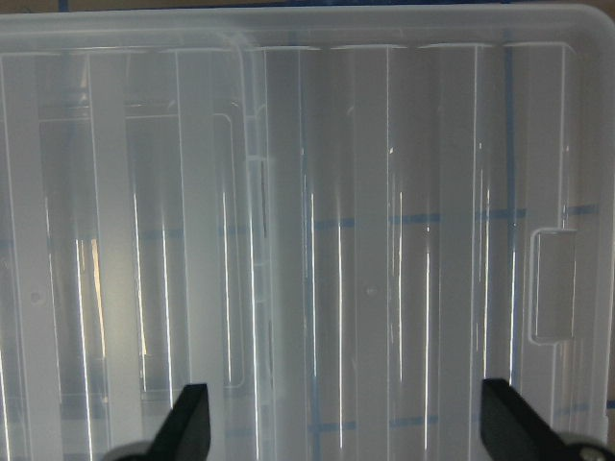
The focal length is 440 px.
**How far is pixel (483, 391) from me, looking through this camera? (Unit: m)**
Approx. 0.144 meters

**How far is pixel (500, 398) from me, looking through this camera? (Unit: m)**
Approx. 0.132 meters

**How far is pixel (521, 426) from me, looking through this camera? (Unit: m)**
Approx. 0.118 meters

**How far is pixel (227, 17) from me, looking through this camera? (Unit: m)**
Approx. 0.309 meters

